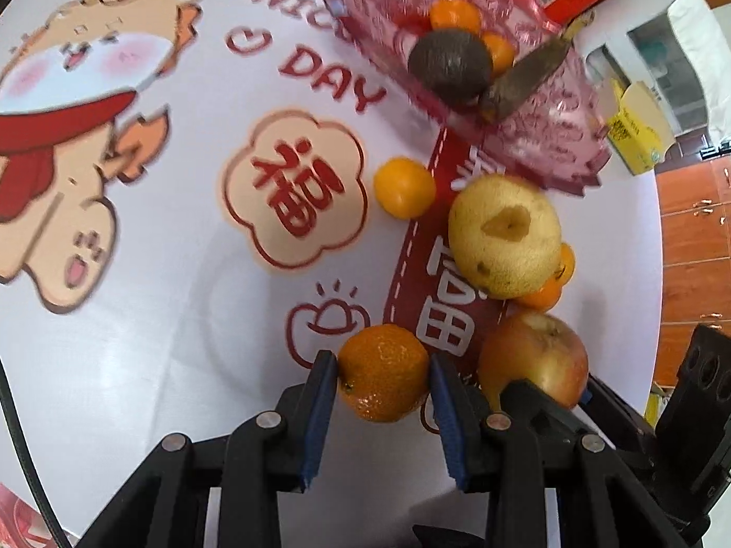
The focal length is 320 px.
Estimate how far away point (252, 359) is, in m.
0.148
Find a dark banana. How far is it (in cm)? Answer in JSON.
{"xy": [531, 74], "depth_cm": 20.7}
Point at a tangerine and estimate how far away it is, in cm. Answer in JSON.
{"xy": [383, 379], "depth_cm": 11.4}
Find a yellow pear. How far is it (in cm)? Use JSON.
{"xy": [506, 234], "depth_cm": 15.3}
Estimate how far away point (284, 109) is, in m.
0.164
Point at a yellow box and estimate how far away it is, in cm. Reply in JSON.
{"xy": [637, 133], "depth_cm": 32.5}
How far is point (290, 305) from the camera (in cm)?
15.9
